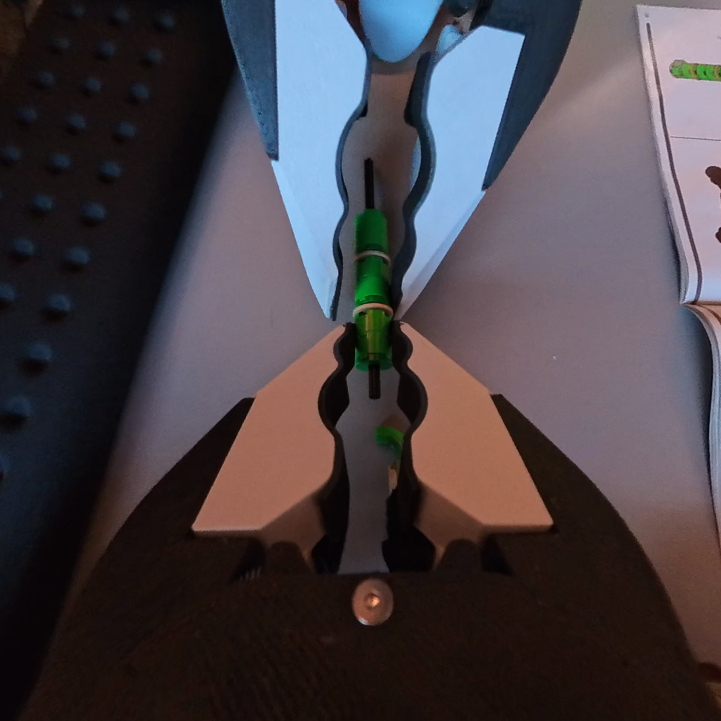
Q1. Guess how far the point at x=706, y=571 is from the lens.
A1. around 14.4 centimeters

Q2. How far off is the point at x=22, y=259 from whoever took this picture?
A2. around 15.5 centimeters

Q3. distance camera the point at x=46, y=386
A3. around 14.4 centimeters

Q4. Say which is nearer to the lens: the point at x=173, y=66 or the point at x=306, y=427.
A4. the point at x=306, y=427

